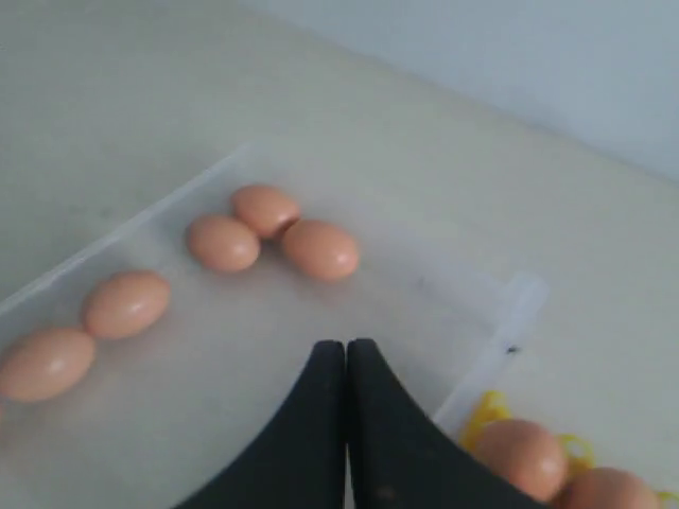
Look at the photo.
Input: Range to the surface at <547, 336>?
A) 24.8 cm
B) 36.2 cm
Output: B
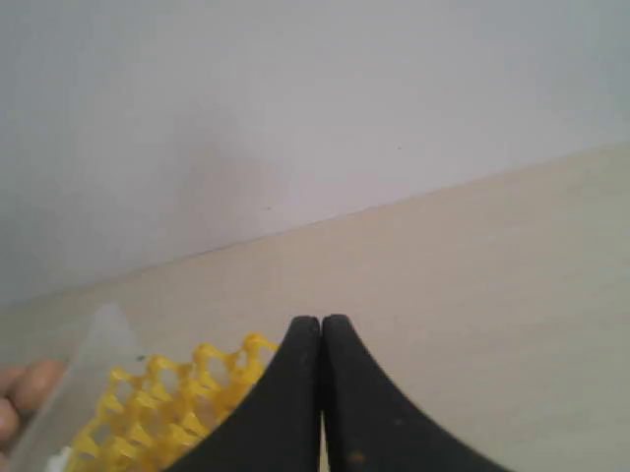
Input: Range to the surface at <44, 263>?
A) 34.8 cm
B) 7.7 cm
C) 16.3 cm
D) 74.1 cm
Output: D
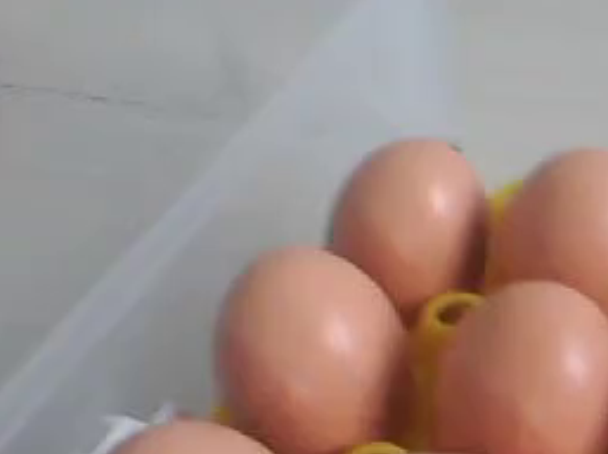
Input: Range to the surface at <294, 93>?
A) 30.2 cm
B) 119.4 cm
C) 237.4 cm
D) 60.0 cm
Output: A
